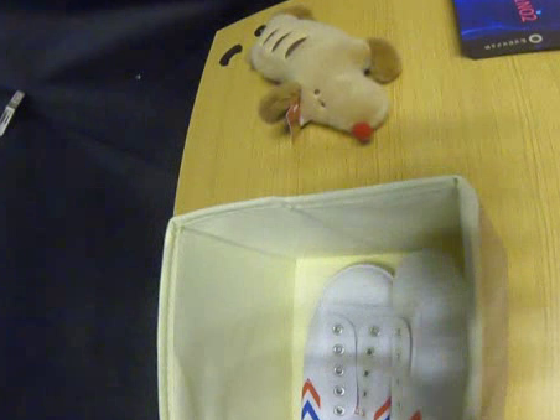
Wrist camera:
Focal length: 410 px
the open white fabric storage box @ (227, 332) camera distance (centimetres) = 30
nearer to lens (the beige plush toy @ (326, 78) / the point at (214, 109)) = beige plush toy @ (326, 78)
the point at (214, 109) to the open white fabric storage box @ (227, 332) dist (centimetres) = 43
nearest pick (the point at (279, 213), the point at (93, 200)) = point at (279, 213)
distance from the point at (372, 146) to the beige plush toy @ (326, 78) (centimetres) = 10
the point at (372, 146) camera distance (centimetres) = 41
